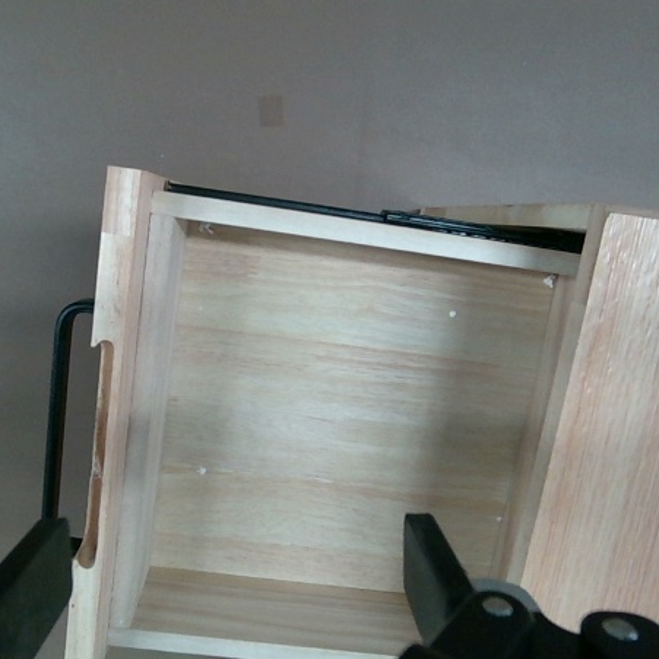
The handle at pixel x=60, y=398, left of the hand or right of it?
Left

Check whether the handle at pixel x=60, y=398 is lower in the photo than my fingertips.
No

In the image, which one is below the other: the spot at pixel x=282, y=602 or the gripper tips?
The spot at pixel x=282, y=602

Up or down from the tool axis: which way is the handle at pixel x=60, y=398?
Down

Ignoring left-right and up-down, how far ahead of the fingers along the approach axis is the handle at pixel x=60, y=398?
18.4cm

